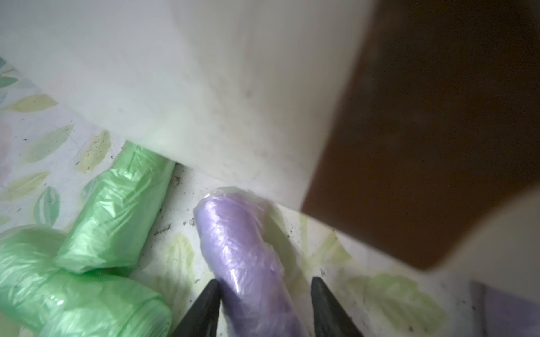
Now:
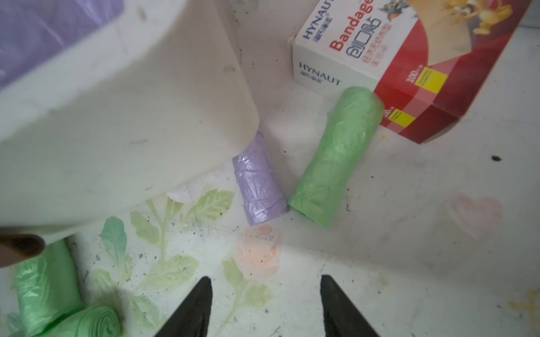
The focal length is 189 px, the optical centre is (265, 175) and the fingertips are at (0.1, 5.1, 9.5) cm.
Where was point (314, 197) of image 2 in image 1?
out of view
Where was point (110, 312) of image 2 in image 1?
[169, 325]
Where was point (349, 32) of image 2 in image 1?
out of view
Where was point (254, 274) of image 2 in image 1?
out of view
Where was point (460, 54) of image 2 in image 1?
out of view
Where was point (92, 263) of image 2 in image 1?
[182, 221]
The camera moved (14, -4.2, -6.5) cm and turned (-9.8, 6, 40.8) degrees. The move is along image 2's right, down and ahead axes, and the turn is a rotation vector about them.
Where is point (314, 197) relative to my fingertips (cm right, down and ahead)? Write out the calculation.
In image 1: out of view, so can't triangulate
Depth ≈ 14.2 cm
Right of the camera ≈ 3.7 cm
Down from the camera ≈ 1.5 cm
From the fingertips = (right, down, depth) - fingertips = (3.7, 1.5, 14.2) - (0.1, 5.1, 9.5) = (3.6, -3.6, 4.7) cm
Would closing now pinch that exact spot? no
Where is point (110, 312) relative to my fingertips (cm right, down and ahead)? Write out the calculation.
In image 1: (169, 325)
Lens distortion: small
Without the rotation = (169, 325) rotated by (9.8, -6, -40.8) degrees = (260, 311)
Parallax in x = 260 - 110 = 150 px
Pixels from centre = 260 - 265 = -5 px
Depth = (focal length * move right - pixels from centre * move ahead) / parallax = (189 * 14 - (-5) * (-6.5)) / 150 = (2646 - 32.5) / 150 = 2613.5 / 150 = 17.4 cm
Right of the camera ≈ -14.3 cm
Down from the camera ≈ 11.7 cm
From the fingertips = (right, down, depth) - fingertips = (-14.3, 11.7, 17.4) - (0.1, 5.1, 9.5) = (-14.4, 6.6, 7.9) cm
Would closing now pinch that exact spot? no
